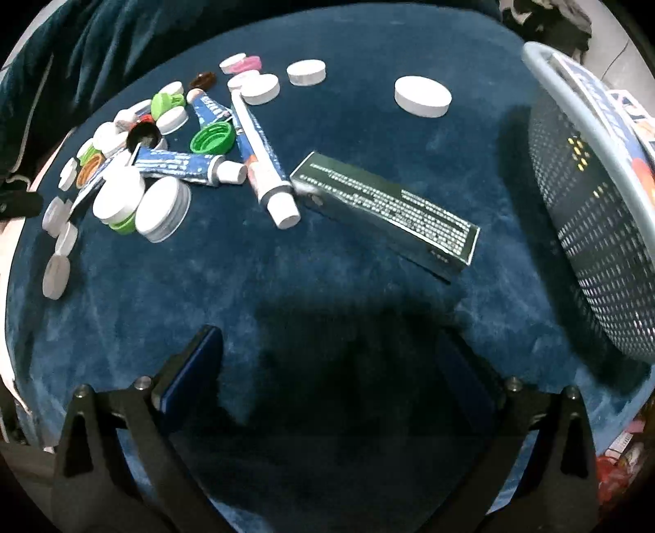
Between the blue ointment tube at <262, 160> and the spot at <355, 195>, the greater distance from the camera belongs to the blue ointment tube at <262, 160>.
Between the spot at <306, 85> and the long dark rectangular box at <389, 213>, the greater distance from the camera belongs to the spot at <306, 85>.
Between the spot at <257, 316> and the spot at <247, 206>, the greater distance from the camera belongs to the spot at <247, 206>.
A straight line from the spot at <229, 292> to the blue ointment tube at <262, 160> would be 6.7 cm long.
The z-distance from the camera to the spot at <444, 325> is 9.2 cm.
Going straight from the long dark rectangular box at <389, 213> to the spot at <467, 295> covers 4.9 cm.
